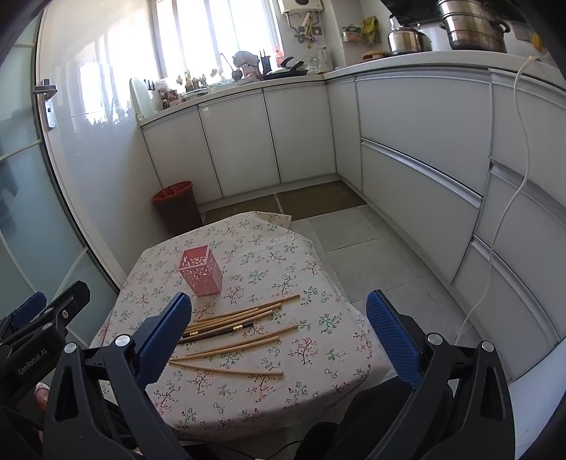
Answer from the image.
How far into the scene is the spot at (273,350), counting from the camera, in cm?
Answer: 36.6 centimetres.
How far into the scene is the spot at (101,315), counting from the camera, in cm?
Answer: 46.9 centimetres.
How far into the scene is the spot at (142,118), counting from the camera, in cm?
Answer: 105.1 centimetres.
